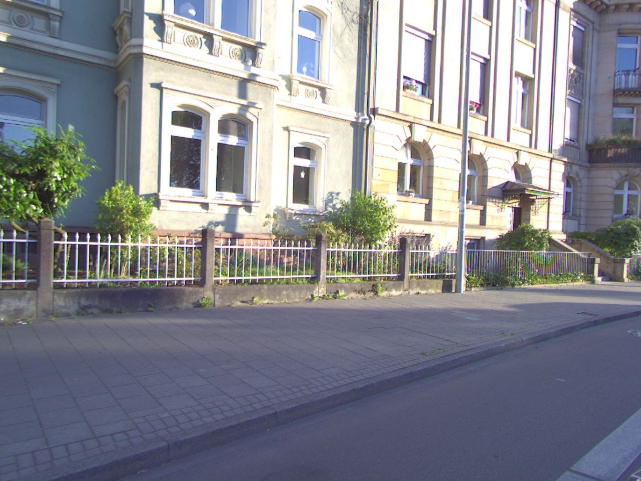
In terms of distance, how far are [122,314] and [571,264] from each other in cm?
1728

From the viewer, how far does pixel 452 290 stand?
12366mm

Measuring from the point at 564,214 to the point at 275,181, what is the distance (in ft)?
56.0

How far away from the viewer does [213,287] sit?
8.10 meters

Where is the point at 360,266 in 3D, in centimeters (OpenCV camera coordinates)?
(93, 60, 1111)

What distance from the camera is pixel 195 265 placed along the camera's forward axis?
841cm

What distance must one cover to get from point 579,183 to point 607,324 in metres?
18.5

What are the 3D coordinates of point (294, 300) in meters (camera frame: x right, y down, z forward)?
(-0.54, 1.14, 9.12)

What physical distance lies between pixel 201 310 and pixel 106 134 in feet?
17.8

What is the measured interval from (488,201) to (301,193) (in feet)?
25.9

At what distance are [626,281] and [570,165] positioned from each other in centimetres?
766

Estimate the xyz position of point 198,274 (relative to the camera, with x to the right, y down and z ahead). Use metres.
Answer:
(-2.24, 0.59, 8.32)

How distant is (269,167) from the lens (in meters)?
11.7

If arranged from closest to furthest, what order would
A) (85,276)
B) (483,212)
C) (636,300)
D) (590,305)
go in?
(85,276) < (590,305) < (636,300) < (483,212)

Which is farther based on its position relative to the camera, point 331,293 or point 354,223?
point 354,223

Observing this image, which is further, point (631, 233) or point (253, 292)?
point (631, 233)

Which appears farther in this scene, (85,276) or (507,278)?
(507,278)

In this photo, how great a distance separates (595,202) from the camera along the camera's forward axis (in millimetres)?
25837

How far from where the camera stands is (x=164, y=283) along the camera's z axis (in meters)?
7.74

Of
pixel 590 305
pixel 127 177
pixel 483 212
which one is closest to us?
pixel 127 177

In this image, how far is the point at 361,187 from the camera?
50.6 ft

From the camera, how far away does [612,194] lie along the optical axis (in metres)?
25.5

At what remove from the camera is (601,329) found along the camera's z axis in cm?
880
